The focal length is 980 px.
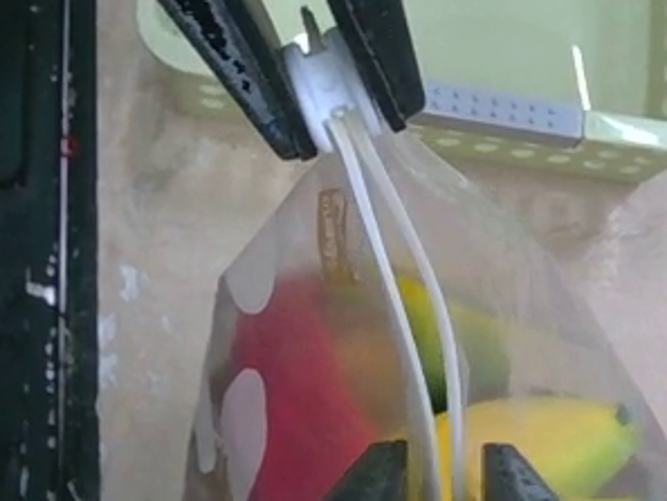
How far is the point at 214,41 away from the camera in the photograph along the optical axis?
0.385ft

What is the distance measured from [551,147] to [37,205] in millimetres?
189

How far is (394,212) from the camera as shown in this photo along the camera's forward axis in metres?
0.143

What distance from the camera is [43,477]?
349mm

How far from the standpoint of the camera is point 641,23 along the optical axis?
0.411 metres

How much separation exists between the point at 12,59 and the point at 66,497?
0.159 meters

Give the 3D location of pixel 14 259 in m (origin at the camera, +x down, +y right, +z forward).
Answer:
(0.003, -0.112, 0.363)

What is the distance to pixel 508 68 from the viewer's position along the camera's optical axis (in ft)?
1.316

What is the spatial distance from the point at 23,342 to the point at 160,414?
5.4cm

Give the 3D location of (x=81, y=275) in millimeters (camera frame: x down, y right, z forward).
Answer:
(9, -89, 367)

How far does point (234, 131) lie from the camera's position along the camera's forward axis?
1.266 ft

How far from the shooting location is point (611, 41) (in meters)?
0.409

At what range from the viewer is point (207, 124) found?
38.5 centimetres

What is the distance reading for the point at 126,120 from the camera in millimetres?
382

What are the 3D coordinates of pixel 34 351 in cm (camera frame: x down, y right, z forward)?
(3.5, -10.3, 35.8)
